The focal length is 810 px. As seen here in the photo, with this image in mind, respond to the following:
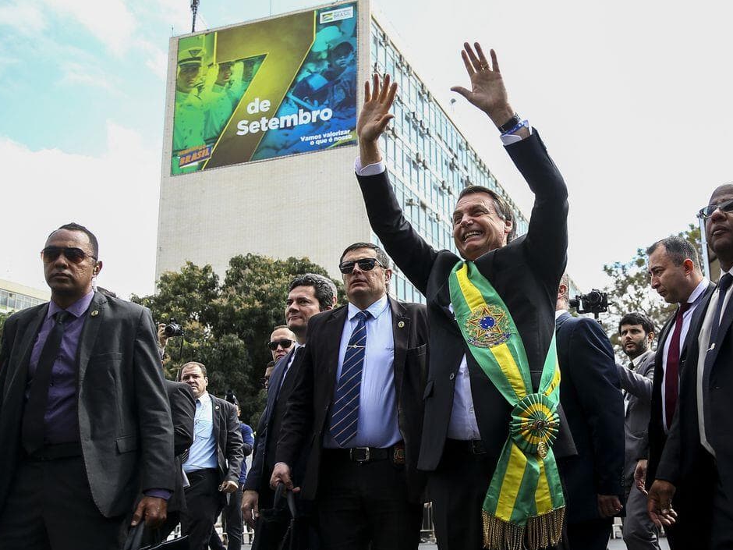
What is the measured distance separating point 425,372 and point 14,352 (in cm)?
225

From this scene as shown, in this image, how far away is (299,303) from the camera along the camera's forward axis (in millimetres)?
6099

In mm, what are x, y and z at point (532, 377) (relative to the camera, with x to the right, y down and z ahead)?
(665, 410, 3263)

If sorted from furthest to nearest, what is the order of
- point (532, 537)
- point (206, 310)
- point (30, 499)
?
point (206, 310), point (30, 499), point (532, 537)

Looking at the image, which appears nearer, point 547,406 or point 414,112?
point 547,406

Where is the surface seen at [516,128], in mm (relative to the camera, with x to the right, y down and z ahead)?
(627, -613, 3398)

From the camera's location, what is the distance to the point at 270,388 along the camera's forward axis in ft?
20.6

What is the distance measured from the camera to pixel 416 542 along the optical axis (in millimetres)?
4103

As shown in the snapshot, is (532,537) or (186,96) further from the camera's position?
(186,96)

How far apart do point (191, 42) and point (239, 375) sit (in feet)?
85.2

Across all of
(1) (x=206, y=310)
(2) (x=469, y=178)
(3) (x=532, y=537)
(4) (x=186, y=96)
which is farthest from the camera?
(2) (x=469, y=178)

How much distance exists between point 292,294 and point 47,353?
7.29 ft

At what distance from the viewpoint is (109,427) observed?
13.5 ft

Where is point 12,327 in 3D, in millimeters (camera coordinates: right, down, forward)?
(-1975, 292, 4547)

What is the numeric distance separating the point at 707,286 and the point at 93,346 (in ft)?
12.9

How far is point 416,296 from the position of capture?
144 feet

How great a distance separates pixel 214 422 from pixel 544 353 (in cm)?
656

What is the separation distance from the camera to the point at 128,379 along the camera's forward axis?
4351mm

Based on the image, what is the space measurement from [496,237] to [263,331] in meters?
23.7

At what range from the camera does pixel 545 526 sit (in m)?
3.11

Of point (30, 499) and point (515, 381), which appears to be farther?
point (30, 499)

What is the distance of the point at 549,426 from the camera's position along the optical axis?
3.16 meters

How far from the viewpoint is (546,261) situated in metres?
3.50
